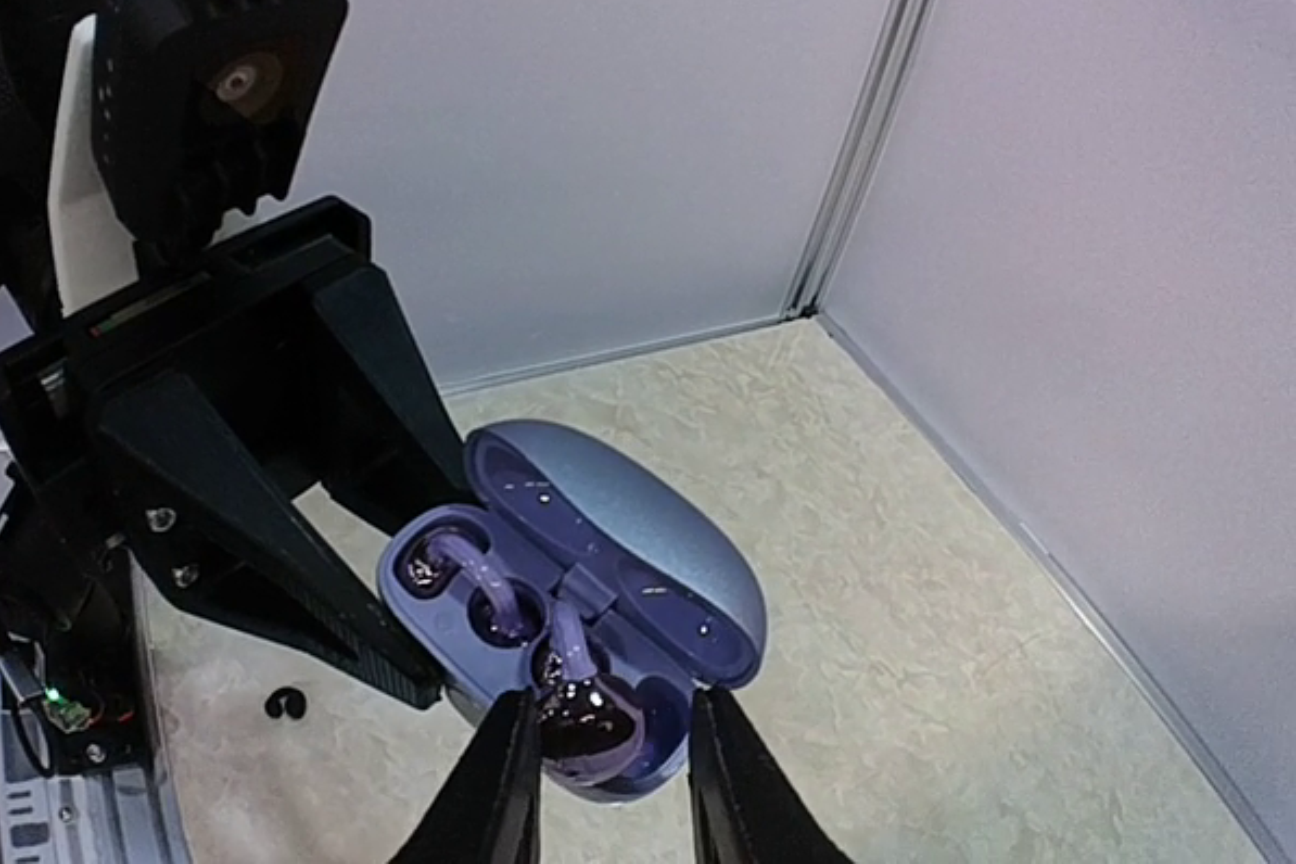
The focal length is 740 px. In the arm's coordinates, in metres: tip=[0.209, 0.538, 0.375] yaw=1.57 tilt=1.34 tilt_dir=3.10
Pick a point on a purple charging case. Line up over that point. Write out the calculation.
Purple charging case: at (574, 517)
Where the gripper would land: (603, 742)
Gap right in the picture ~ -0.006 m
Gap up in the picture ~ 0.036 m
Picture right, in the arm's axes = (cos(yaw), sin(yaw)) = (cos(1.57), sin(1.57)) = (0.001, 1.000)
Picture up, in the arm's axes = (-sin(yaw), cos(yaw)) = (-1.000, 0.001)
Move = gap right * picture right + gap up * picture up = -0.006 * (0.001, 1.000) + 0.036 * (-1.000, 0.001) = (-0.036, -0.006) m
Goal = tip + move = (0.209, 0.538) + (-0.036, -0.006) = (0.173, 0.532) m
Length of the move = sqrt((-0.036)**2 + (-0.006)**2) = 0.036 m
Lined up to begin with (within 0.02 m)? 0.036 >= 0.02, so no
